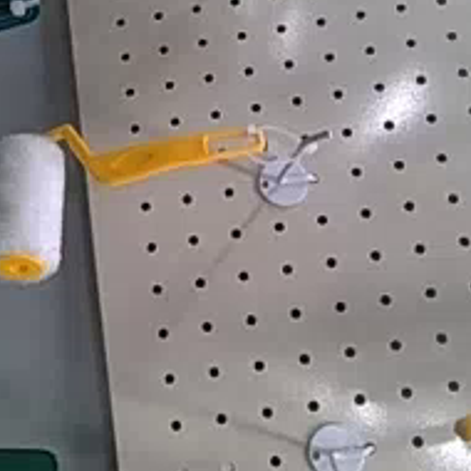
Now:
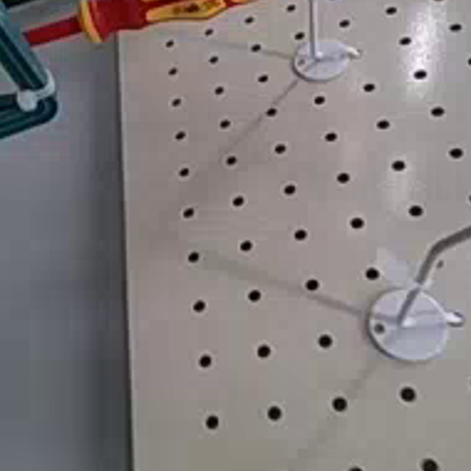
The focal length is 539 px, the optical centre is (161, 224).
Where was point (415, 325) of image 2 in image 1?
[288, 183]
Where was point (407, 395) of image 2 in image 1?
[279, 227]
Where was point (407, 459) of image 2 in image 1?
[274, 265]
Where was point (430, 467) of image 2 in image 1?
[287, 269]
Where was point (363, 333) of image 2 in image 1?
[254, 187]
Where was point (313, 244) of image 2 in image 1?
[224, 122]
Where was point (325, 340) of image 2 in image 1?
[229, 192]
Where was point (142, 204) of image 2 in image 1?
[91, 83]
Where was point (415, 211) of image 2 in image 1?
[296, 101]
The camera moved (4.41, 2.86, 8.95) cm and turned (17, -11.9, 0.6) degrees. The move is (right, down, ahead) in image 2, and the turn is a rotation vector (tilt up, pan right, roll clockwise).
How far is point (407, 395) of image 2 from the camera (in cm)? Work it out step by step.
Match in image 1: (279, 227)
Lens distortion: small
Without the rotation = (279, 227) rotated by (-17, 11.9, -0.6) degrees = (415, 397)
Shift in x = 415 - 407 = 8 px, too small to triangulate
Depth ~ 23.0 cm
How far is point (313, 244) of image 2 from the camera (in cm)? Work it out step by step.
Match in image 1: (224, 122)
Lens distortion: small
Without the rotation = (224, 122) rotated by (-17, 11.9, -0.6) degrees = (341, 282)
Shift in y = 282 - 244 = 38 px
Pixels from centre = 282 - 224 = 58 px
Depth = (focal length * move down - pixels from centre * move ahead) / shift = (539 * 2.86 - 58 * 8.95) / 38 = (1541.54 - 519.1) / 38 = 1022.44 / 38 = 26.9 cm
